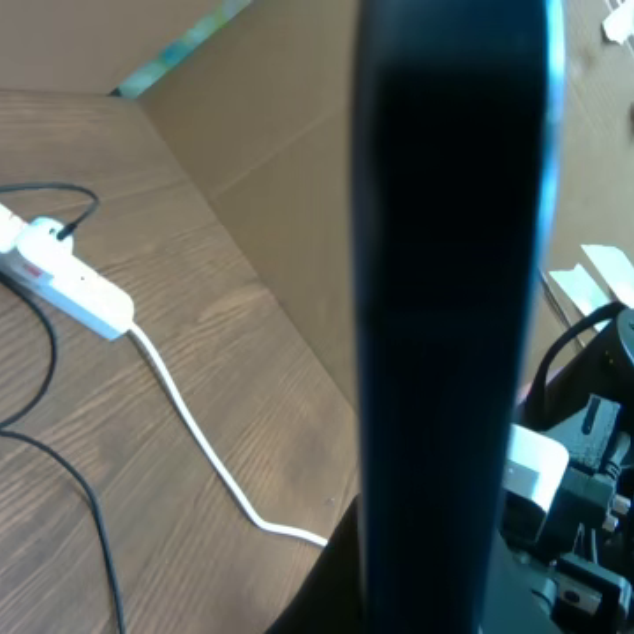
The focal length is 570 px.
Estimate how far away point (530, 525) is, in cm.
20.3
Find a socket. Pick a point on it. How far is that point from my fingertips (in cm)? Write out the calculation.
Where the fingertips would meet: at (386, 520), depth ~ 9.5 cm
Socket: at (16, 245), depth ~ 56.2 cm
Forward = object depth - fingertip depth = 56.2 - 9.5 = 46.7 cm
Right of the fingertips ~ -37.1 cm
Down from the fingertips ~ -10.5 cm
Straight-line distance = sqrt(forward**2 + right**2 + down**2) = sqrt(46.7**2 + (-37.1)**2 + (-10.5)**2) = 60.6 cm
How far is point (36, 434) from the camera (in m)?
0.532
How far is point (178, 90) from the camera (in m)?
0.983
